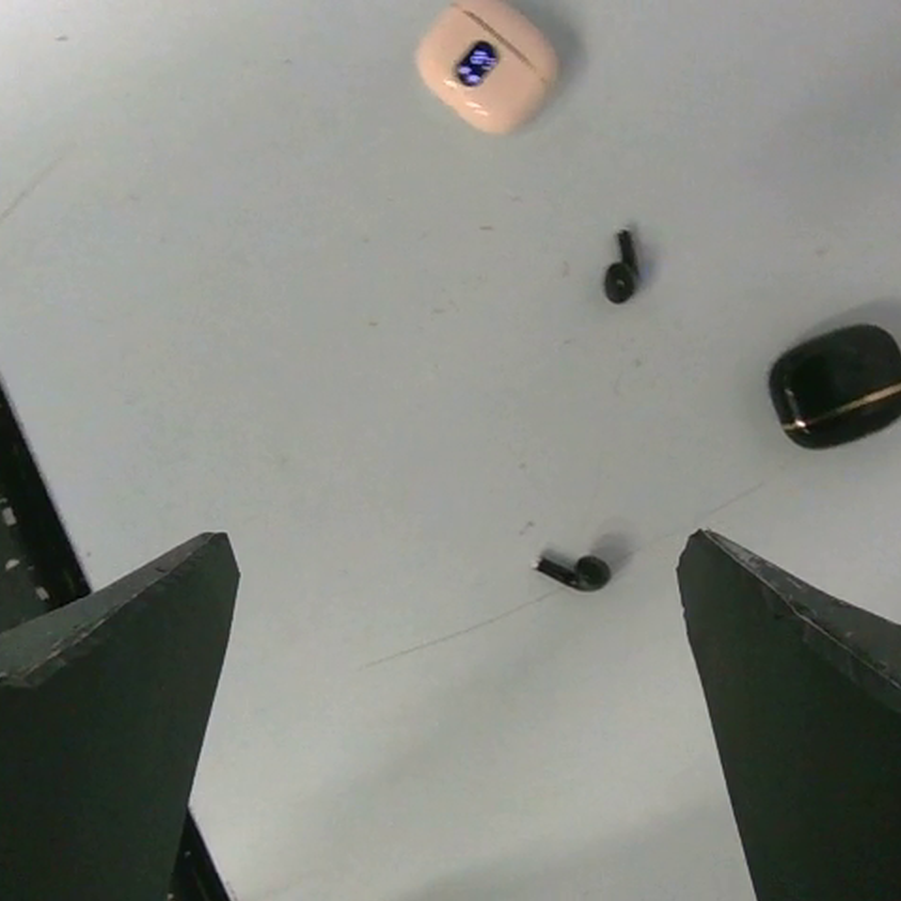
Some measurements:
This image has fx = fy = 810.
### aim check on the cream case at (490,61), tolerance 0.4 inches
No.

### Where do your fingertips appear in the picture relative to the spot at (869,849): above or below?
Above.

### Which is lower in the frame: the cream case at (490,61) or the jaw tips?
The jaw tips.

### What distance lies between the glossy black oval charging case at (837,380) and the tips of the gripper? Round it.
23 centimeters.

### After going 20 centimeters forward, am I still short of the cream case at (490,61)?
Yes.

